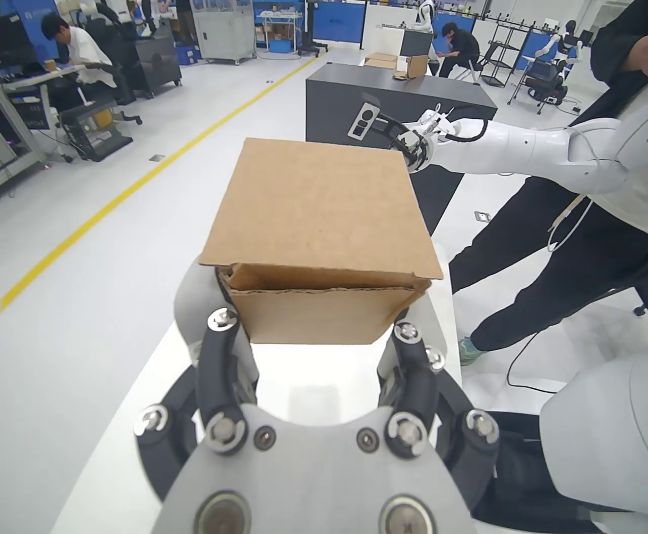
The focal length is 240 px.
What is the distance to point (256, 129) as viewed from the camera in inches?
110.34

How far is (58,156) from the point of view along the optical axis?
88.32 inches

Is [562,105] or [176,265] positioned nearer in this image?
[176,265]

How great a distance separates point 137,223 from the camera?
1.702 metres

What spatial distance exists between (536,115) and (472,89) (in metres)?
4.530

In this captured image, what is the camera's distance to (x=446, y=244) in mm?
1692

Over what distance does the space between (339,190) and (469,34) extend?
568.1cm

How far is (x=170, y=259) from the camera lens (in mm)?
1496

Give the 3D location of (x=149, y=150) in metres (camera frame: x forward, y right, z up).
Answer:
(2.419, -1.730, 1.238)

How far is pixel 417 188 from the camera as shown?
3.831ft

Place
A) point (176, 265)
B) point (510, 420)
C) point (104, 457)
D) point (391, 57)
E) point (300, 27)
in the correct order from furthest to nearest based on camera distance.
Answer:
point (300, 27) → point (391, 57) → point (176, 265) → point (510, 420) → point (104, 457)

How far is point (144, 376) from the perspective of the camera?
441 millimetres

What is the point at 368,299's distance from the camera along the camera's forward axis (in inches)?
3.65

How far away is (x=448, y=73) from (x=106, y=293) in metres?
5.674

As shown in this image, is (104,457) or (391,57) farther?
(391,57)

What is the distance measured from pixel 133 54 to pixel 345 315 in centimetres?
489.7

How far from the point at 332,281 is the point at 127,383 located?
1.365m

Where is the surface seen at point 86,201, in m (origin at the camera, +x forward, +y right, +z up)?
(1.856, -1.864, 0.563)

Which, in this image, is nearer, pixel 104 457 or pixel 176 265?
pixel 104 457

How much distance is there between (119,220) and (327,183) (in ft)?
7.224

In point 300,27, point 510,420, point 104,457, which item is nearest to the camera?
point 104,457

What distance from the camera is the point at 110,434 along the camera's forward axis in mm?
377

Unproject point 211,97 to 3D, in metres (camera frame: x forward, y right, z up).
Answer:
(3.526, -1.578, 2.602)
